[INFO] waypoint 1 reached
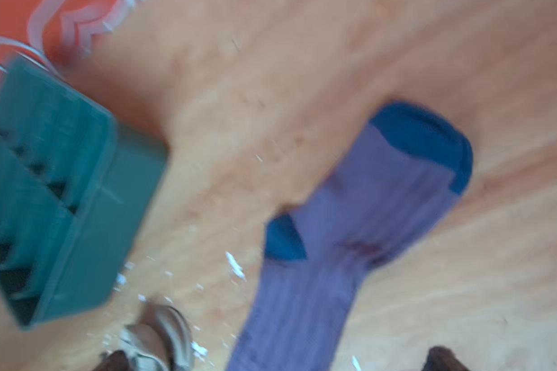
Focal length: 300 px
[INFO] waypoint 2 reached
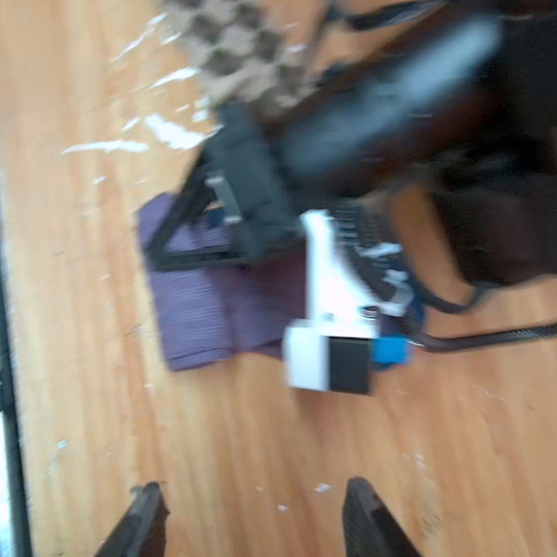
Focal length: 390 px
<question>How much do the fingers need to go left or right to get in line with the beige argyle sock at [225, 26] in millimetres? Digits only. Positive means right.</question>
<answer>-20</answer>
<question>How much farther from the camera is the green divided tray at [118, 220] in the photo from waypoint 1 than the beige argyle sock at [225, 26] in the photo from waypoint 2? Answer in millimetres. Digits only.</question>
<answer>50</answer>
